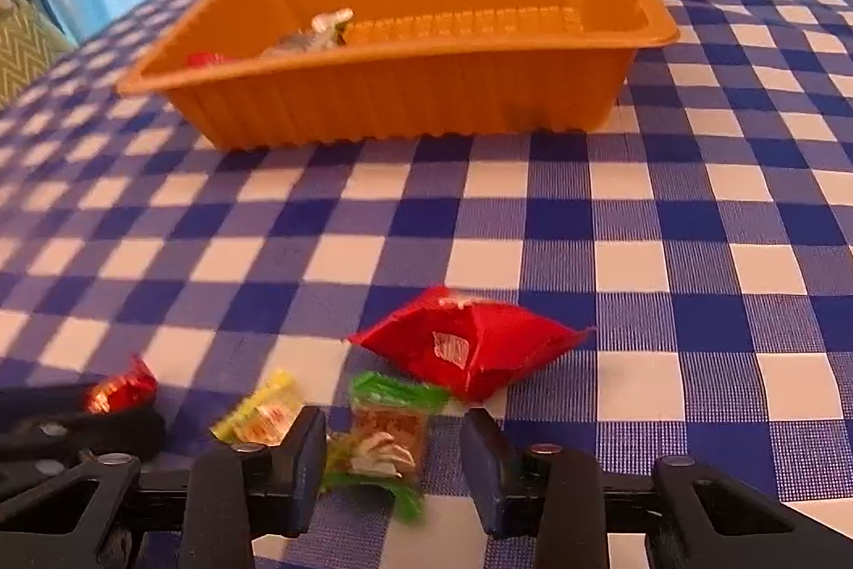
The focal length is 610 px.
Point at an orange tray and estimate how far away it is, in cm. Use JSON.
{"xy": [547, 36], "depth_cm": 23.3}
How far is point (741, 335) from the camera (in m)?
0.18
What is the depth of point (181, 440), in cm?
19.3
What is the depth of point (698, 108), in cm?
28.5
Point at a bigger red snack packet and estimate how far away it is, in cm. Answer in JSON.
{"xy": [462, 343], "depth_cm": 17.0}
